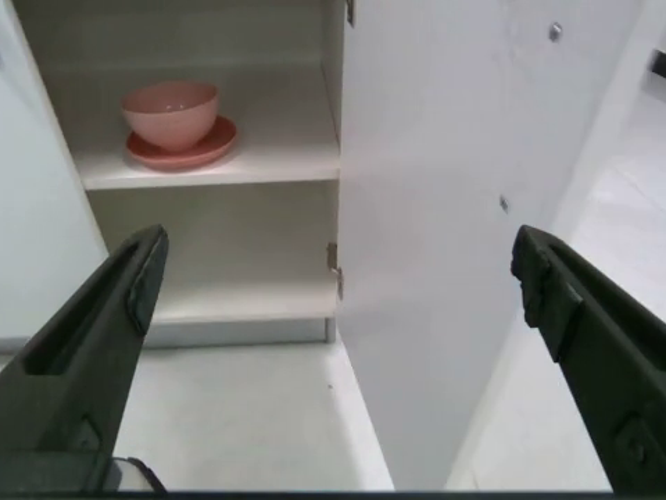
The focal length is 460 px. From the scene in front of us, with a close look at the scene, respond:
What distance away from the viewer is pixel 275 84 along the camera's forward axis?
0.83m

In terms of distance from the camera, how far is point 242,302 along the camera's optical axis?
0.81 meters

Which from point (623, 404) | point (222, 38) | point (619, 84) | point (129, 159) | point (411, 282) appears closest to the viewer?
point (623, 404)

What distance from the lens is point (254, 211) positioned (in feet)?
3.16

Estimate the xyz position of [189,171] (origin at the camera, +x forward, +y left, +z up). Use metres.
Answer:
(0.634, 0.203, 0.110)

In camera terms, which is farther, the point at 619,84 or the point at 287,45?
the point at 287,45

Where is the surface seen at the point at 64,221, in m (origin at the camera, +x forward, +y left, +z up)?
(0.633, 0.386, 0.040)

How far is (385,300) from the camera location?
0.54 metres

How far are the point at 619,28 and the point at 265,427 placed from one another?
2.415ft

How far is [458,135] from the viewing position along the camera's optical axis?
31.2cm

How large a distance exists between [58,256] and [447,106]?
2.036 feet

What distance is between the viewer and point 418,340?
452 mm

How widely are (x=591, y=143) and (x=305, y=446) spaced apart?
0.67 meters

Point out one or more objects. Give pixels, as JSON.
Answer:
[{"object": "bowl", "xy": [169, 113]}]

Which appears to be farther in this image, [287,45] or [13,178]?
[287,45]

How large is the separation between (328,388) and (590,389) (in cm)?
75.7

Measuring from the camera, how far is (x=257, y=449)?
0.74 m

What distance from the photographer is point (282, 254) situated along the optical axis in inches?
34.77
